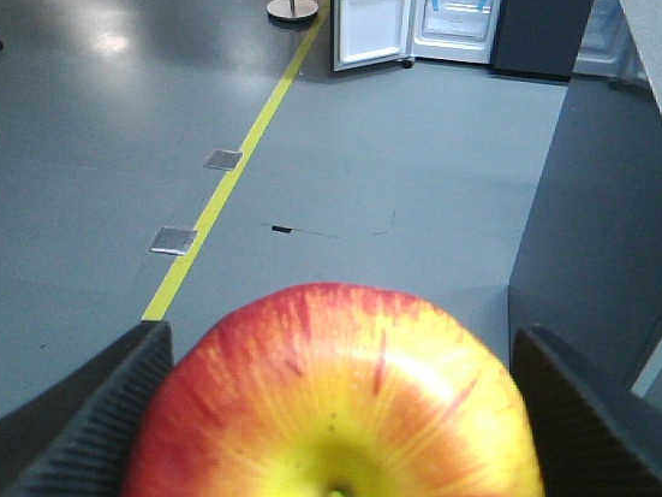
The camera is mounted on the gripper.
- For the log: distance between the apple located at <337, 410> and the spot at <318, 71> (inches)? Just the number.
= 106.0
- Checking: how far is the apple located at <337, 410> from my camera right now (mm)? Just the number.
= 90
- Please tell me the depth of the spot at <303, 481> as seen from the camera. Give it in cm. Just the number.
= 9.0
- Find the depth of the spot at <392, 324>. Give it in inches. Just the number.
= 3.8
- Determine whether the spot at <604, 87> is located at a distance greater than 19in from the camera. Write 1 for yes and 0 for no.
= 1
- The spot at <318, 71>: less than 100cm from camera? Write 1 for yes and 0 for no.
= 0
